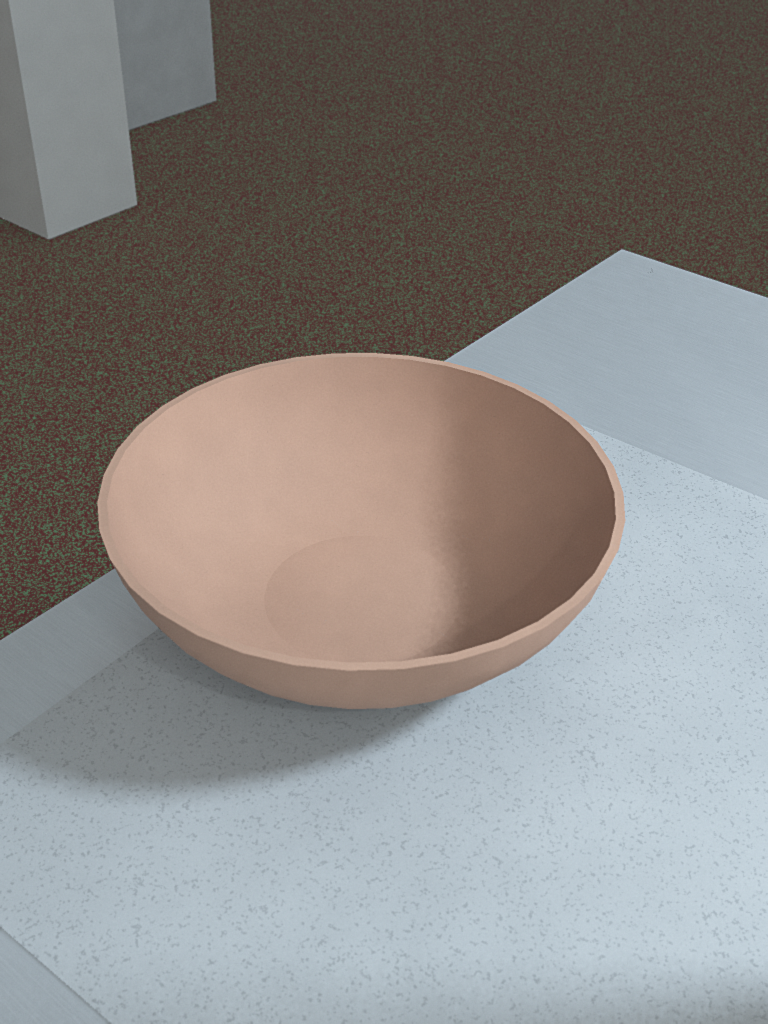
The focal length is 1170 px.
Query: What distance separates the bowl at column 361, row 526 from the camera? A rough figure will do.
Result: 45 centimeters
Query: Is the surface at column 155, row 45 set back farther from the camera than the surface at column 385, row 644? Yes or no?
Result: Yes
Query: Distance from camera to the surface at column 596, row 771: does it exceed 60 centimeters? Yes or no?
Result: No
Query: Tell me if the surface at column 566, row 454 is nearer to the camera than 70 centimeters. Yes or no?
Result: Yes
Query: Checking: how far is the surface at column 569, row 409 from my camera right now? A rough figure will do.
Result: 53 centimeters
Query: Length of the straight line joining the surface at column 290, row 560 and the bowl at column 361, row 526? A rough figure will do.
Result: 3 centimeters
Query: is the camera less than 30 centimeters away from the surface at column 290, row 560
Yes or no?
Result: No
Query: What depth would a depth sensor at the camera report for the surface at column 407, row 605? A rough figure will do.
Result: 42 centimeters
